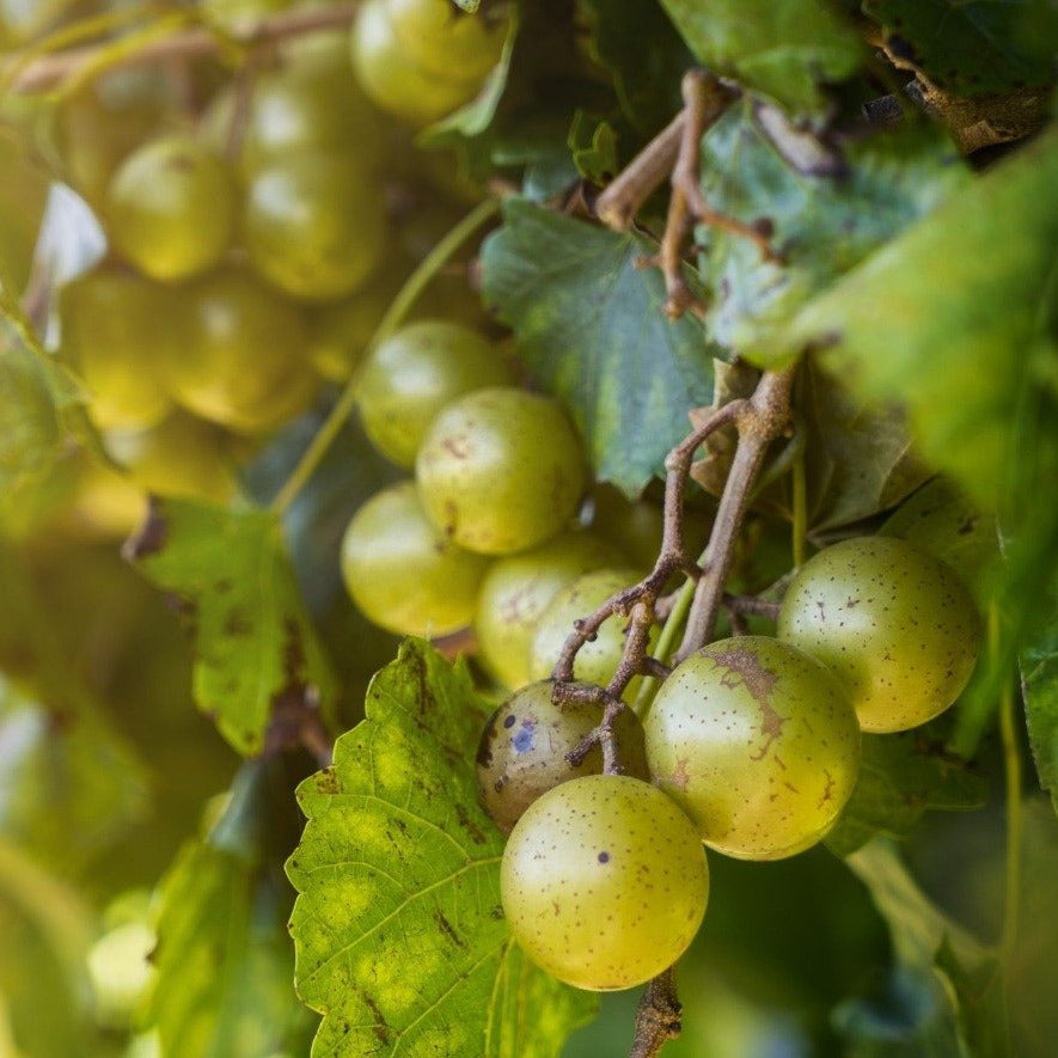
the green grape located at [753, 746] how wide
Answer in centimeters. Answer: 2.4 cm
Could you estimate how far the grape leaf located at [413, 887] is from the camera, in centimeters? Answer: 22.8 cm
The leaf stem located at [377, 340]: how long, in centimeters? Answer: 5.9 cm
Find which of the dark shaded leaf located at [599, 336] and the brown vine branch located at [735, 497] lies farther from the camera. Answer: The dark shaded leaf
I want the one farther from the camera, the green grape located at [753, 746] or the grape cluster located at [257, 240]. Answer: The grape cluster
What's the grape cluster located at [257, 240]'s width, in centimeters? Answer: 8.5 cm
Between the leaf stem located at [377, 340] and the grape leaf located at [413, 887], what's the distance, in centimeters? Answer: 10.8 cm
